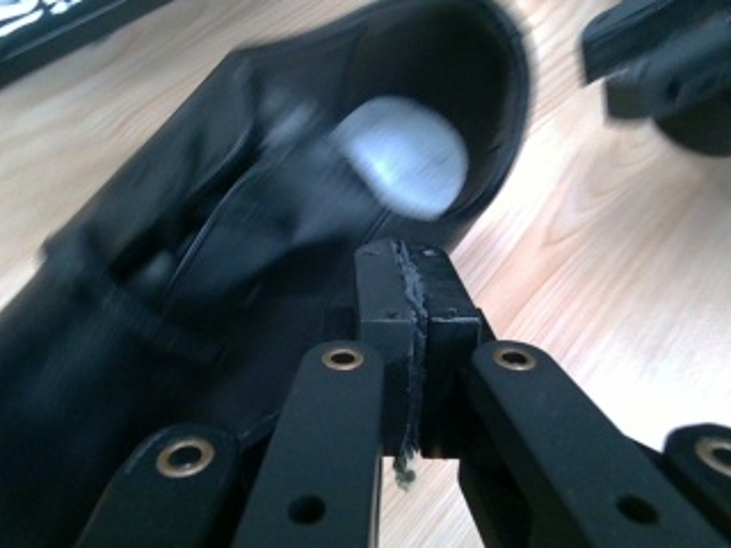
Distance of the spot at pixel (17, 297) from the lens? 17.7 cm, roughly.
From the camera's point of view, is the spot at pixel (174, 42) more than 50 cm away? No
Judging by depth only, is the spot at pixel (697, 389) nearer to the viewer than the spot at pixel (350, 382)? No
Camera distance of the spot at pixel (528, 268)? About 24.3 cm from the camera.
